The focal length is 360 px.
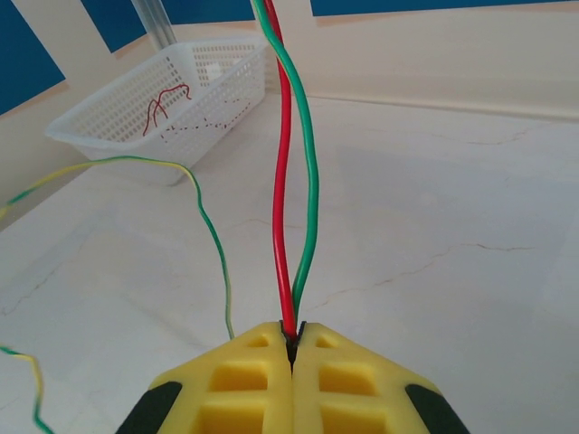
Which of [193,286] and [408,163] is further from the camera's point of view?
[408,163]

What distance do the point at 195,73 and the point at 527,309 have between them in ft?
2.353

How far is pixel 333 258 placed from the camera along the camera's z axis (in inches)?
14.77

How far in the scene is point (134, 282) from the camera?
0.422m

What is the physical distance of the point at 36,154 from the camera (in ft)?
2.146

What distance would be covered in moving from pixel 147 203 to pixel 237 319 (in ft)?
0.881

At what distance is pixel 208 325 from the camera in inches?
13.94

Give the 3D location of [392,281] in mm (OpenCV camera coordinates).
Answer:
(100, 62, 339)

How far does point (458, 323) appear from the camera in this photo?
29.6 centimetres

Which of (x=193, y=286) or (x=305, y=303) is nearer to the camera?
(x=305, y=303)

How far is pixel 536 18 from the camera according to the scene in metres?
0.408

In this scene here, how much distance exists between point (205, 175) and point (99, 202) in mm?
182

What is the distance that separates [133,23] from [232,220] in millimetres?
559

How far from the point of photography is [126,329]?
375mm

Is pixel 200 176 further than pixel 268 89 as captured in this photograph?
No

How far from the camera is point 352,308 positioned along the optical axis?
329 mm

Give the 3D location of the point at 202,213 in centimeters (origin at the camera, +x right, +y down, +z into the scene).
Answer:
(-11.5, -0.4, 47.9)
